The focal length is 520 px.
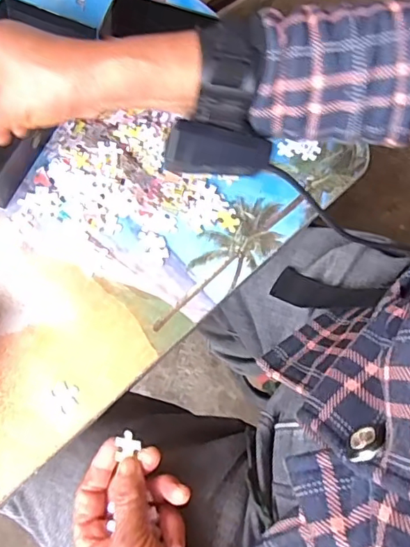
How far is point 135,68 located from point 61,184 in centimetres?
17.0

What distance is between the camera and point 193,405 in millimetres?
898

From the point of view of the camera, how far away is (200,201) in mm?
467

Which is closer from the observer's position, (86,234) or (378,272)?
(86,234)

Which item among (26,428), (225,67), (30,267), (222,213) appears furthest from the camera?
(222,213)

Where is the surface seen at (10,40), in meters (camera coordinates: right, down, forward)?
(-0.122, -0.146, 0.301)

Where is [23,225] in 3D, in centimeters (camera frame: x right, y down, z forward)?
(-15.4, -4.1, 43.0)

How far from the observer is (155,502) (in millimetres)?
400

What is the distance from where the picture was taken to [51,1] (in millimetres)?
529

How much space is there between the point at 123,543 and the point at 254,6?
126.0 centimetres

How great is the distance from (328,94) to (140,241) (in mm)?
203

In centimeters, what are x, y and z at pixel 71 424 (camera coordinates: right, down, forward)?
(-9.6, 10.5, 38.4)

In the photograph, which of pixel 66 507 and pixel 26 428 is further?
pixel 66 507

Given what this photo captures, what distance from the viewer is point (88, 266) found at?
1.406ft

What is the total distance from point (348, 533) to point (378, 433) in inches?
1.92

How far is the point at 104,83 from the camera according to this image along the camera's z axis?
30.8 cm

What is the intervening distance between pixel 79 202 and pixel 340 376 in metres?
0.249

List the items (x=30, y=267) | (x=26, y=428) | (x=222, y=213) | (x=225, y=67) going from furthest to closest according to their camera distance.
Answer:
(x=222, y=213) → (x=30, y=267) → (x=26, y=428) → (x=225, y=67)

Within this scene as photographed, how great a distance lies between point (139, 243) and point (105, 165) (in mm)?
76

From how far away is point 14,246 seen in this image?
1.384ft

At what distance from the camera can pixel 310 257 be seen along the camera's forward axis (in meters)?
0.528

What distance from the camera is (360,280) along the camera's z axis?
50.4 cm
